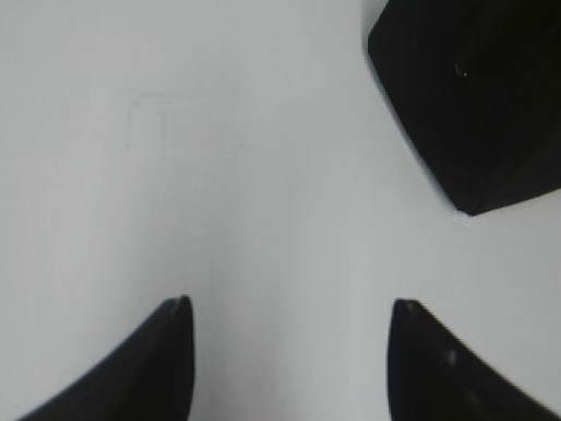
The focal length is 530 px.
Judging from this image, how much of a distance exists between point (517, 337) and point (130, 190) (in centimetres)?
25.3

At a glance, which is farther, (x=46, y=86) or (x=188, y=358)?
(x=46, y=86)

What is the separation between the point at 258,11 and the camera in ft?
1.271

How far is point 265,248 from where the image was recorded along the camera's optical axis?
33.5 cm

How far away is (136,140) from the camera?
0.358 metres

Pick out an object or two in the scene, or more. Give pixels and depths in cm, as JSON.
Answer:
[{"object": "bag", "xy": [498, 68], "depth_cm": 25.4}]

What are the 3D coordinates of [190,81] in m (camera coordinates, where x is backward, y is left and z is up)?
(-0.371, 0.063, 0.090)

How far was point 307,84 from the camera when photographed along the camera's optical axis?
0.369 m

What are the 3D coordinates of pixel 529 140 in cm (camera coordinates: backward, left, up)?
(-26.4, -12.3, 3.4)

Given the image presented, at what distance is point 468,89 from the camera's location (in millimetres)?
279

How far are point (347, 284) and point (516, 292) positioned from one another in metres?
0.101

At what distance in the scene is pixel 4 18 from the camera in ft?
1.276

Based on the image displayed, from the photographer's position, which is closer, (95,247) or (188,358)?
(188,358)

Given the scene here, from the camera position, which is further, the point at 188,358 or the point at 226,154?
the point at 226,154

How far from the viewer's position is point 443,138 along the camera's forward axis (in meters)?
0.318

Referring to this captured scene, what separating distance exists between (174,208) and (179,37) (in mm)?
128

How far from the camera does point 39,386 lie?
1.020ft

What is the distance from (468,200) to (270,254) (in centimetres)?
12.5
